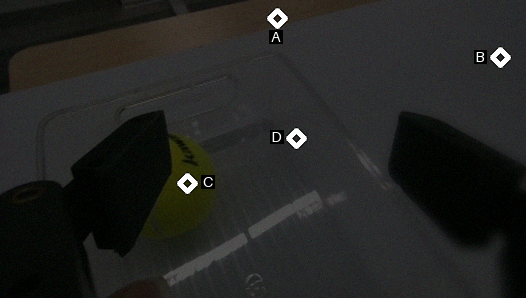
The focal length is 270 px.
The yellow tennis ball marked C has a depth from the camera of 151 mm.
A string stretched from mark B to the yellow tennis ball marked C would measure 412 mm.
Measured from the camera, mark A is 389 mm away.
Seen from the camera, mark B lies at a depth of 338 mm.
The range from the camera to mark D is 243 mm.
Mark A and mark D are 232 mm apart.
